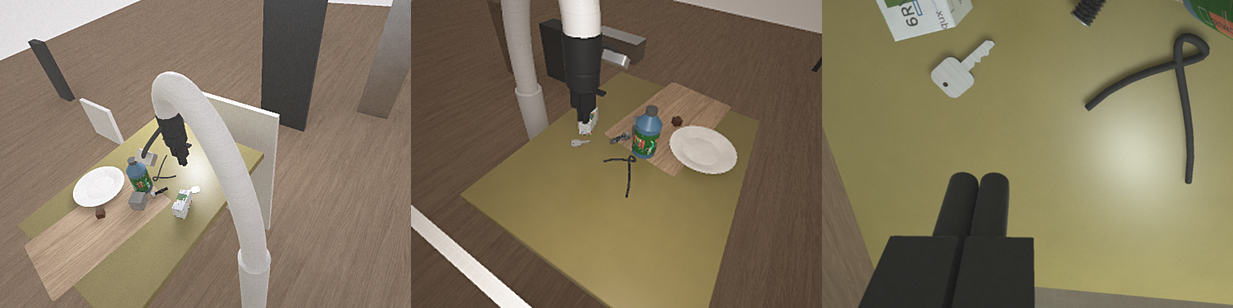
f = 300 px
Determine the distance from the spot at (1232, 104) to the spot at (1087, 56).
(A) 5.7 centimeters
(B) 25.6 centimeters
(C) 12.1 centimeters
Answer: C
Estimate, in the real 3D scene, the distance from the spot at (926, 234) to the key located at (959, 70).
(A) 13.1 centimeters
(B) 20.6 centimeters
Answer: B
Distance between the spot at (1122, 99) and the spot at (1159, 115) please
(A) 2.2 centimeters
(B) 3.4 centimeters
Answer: B
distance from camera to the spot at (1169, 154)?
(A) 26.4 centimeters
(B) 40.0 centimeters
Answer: A
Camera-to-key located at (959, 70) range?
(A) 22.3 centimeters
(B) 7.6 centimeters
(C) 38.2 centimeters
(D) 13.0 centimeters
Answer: A
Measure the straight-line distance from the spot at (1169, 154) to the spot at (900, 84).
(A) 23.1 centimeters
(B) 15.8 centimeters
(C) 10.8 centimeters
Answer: A
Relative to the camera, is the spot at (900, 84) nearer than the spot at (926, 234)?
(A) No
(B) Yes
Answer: B
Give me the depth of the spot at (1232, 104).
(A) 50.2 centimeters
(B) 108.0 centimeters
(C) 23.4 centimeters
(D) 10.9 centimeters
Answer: C
